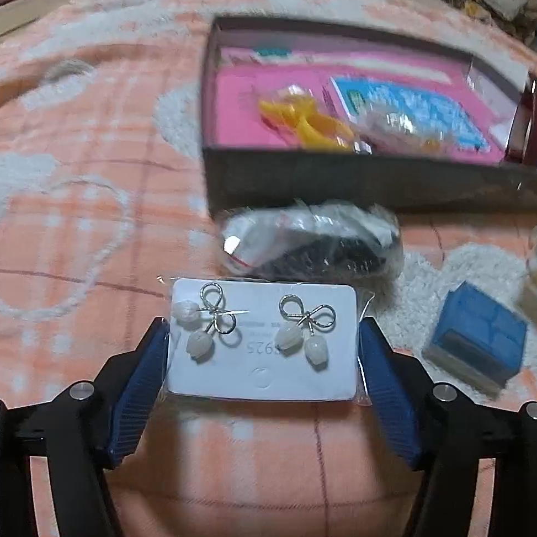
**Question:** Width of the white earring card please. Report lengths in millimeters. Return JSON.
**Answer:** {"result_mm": 40}

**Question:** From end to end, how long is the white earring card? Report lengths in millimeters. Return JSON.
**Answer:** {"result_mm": 63}

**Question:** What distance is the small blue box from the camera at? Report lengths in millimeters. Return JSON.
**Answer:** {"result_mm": 112}

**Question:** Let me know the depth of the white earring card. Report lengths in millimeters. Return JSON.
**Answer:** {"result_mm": 106}

